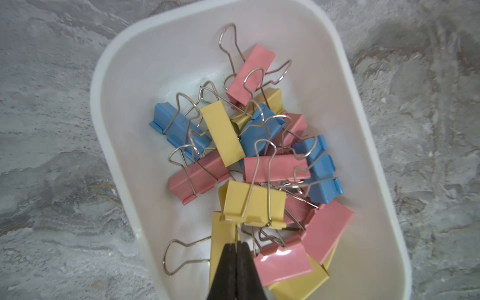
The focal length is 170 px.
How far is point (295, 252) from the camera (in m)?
0.141
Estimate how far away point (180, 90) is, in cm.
15.6
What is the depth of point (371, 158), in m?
0.111
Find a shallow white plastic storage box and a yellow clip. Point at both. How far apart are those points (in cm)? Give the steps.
Shallow white plastic storage box: pixel (162, 57), depth ~ 11.5 cm
Yellow clip: pixel (215, 117), depth ~ 13.7 cm
Gap across the image ~ 4.8 cm
Depth gap = 13.7 - 11.5 = 2.2 cm
Distance = sqrt(gap across the image**2 + depth gap**2) = sqrt(4.8**2 + 2.2**2) = 5.3 cm
